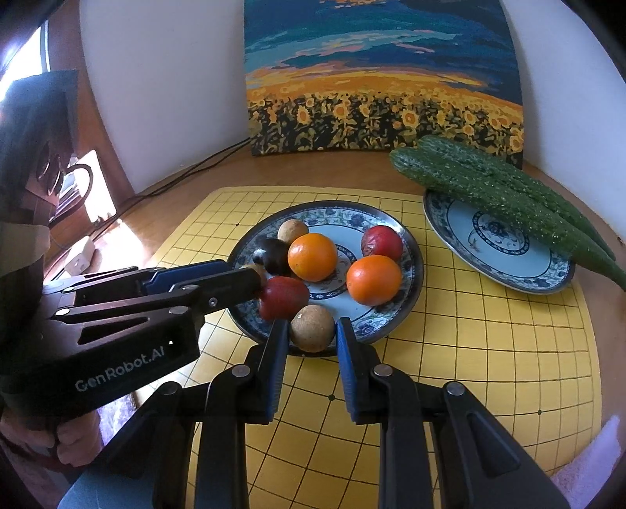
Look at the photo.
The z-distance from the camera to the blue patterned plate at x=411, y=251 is 6.6 inches.
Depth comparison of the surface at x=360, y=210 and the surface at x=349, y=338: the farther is the surface at x=360, y=210.
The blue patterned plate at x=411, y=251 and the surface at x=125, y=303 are 6.9 inches apart.
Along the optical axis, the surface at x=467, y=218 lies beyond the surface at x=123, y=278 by 3.5 inches.
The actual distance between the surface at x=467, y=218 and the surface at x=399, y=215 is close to 2.8 inches.
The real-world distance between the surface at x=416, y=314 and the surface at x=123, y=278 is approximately 7.3 inches.
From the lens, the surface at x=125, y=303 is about 2.8 inches away.
